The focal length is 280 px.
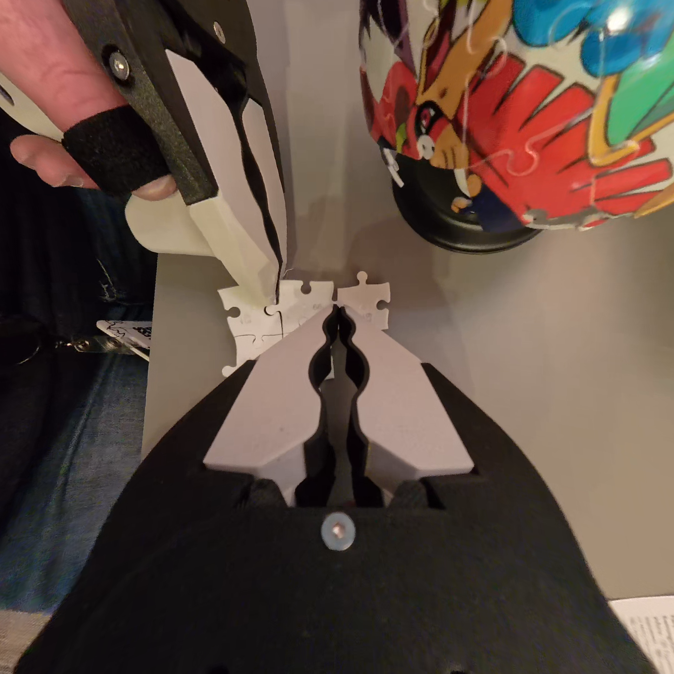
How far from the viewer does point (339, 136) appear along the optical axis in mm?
168

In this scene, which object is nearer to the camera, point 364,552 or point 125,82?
point 364,552

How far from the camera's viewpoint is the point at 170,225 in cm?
12.5

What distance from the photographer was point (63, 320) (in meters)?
0.193

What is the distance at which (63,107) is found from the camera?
0.308ft

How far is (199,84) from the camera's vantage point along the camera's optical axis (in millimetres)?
99

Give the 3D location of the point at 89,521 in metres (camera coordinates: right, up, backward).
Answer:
(-0.178, -0.133, -0.203)

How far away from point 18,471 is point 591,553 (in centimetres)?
31.6

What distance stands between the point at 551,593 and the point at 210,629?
0.165 feet

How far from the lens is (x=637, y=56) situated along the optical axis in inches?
1.80

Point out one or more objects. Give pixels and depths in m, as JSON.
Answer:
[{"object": "glossy multicoloured puzzle ball", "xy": [529, 109], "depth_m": 0.056}, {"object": "grey tabletop", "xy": [510, 364], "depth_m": 0.140}]

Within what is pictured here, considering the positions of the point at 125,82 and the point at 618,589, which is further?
the point at 618,589

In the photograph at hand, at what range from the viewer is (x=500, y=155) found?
0.065 m

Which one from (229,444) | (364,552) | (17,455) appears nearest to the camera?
(364,552)

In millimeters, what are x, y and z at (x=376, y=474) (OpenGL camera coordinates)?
(10, -35, -72)

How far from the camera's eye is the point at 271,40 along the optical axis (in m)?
0.182

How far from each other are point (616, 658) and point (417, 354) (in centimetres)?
11.2

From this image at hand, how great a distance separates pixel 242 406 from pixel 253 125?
127mm
